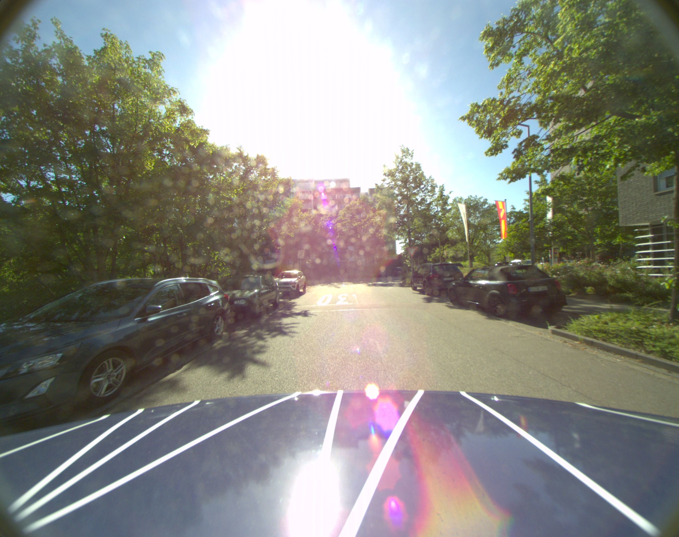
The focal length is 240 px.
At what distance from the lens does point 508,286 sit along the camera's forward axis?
6485 millimetres

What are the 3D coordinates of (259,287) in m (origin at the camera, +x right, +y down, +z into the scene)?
(-2.96, 0.58, 8.71)

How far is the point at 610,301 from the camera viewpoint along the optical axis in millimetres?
7472

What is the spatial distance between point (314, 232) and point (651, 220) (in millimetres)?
35847

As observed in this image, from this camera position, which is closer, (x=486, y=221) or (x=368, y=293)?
(x=368, y=293)

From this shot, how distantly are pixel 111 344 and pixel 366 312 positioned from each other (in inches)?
272

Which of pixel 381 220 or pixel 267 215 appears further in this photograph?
pixel 381 220

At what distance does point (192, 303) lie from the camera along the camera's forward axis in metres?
4.90

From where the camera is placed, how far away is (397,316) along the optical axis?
26.2ft

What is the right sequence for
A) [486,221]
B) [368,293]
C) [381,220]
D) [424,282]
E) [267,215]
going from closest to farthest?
1. [424,282]
2. [368,293]
3. [267,215]
4. [381,220]
5. [486,221]

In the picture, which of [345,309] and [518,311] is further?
[345,309]

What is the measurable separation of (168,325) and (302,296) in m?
10.7

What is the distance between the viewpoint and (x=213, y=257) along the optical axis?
18.8 metres

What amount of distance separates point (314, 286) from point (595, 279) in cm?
1760

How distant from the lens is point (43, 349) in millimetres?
2679

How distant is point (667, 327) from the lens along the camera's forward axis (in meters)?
4.00

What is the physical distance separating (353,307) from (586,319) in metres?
6.91

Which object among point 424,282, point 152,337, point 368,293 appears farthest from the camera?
point 368,293

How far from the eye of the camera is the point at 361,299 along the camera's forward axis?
12298 mm

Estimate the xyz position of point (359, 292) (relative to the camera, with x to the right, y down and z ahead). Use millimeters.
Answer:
(1214, 1396, 15581)

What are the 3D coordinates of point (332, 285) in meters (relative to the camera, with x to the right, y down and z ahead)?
(-0.74, 1.35, 22.01)

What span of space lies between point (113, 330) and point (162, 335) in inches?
25.8

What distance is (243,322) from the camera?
7.93 m
